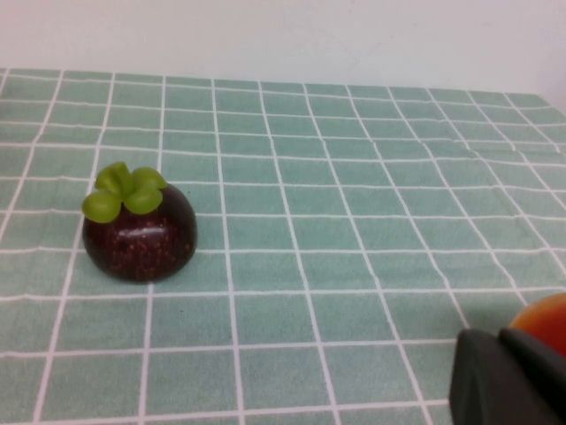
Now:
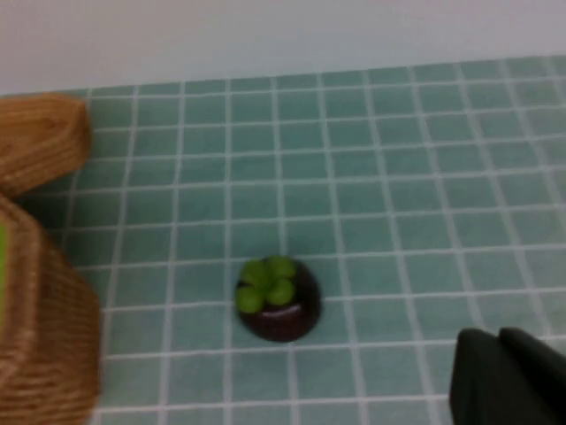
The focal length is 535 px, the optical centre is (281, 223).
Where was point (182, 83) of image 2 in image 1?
[62, 71]
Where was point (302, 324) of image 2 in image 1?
[166, 251]
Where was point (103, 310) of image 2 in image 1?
out of view
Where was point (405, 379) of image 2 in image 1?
[293, 327]
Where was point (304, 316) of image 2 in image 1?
[170, 239]
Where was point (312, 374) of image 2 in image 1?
[176, 322]
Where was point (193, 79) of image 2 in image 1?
[76, 71]
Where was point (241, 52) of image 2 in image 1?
[132, 45]
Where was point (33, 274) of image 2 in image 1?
out of view
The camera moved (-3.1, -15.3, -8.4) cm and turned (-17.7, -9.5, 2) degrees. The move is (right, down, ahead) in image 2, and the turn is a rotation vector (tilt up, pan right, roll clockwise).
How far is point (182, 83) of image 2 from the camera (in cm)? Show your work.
Match in image 1: (62, 71)
Lens distortion: small
Without the rotation = (62, 71) rotated by (17.7, 9.5, -2) degrees = (128, -109)
Disparity in y = -109 - 83 = -192 px
Pixels from centre = -109 - 223 = -332 px
Depth = (focal length * move down - pixels from centre * move ahead) / disparity = (535 * (-15.3) - (-332) * (-8.4)) / (-192) = (-8185.5 - 2788.8) / (-192) = -10974.3 / (-192) = 57.2 cm
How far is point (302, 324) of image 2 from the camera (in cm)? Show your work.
Match in image 1: (166, 251)
Lens distortion: small
Without the rotation = (166, 251) rotated by (17.7, 9.5, -2) degrees = (253, 86)
Disparity in y = 86 - 324 = -238 px
Pixels from centre = 86 - 223 = -137 px
Depth = (focal length * move down - pixels from centre * move ahead) / disparity = (535 * (-15.3) - (-137) * (-8.4)) / (-238) = (-8185.5 - 1150.8) / (-238) = -9336.3 / (-238) = 39.2 cm
